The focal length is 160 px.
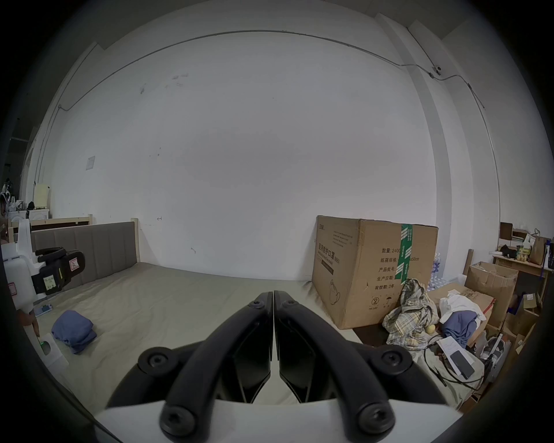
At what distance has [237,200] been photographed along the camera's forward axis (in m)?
1.149

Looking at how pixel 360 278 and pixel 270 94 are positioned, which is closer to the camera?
pixel 360 278

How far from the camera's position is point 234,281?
1.089m

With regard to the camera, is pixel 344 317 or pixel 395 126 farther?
pixel 395 126

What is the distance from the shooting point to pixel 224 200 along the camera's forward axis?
1.146m

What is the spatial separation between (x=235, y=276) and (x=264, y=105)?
54.30 inches

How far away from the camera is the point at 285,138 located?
1131 mm

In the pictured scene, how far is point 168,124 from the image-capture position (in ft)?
3.554

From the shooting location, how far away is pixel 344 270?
0.666 m

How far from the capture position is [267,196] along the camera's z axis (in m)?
1.155

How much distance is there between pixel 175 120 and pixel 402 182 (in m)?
2.108

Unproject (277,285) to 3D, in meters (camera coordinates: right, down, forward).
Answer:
(0.002, 0.434, 1.068)

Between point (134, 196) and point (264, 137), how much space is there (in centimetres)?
126.4

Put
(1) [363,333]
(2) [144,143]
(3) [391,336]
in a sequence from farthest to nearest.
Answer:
(2) [144,143] → (1) [363,333] → (3) [391,336]

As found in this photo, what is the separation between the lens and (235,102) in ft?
3.599

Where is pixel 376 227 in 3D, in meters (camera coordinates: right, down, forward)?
(0.393, 0.022, 0.573)

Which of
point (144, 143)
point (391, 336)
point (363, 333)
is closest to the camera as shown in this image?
point (391, 336)

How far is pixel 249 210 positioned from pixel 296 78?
1271mm

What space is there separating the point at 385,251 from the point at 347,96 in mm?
1387

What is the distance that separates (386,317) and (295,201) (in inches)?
36.19

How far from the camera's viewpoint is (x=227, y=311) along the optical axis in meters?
0.700

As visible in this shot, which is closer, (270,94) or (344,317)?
(344,317)

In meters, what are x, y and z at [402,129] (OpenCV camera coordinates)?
(1.261, -0.933, 1.147)
